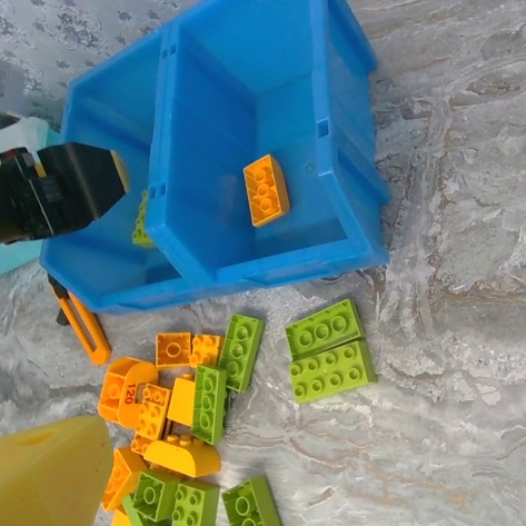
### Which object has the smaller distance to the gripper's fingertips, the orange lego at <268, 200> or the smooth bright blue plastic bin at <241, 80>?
orange lego

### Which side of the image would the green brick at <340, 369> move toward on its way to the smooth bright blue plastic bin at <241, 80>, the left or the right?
left

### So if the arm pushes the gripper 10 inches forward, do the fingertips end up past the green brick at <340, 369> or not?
Yep.

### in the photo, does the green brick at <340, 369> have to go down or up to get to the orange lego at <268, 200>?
up

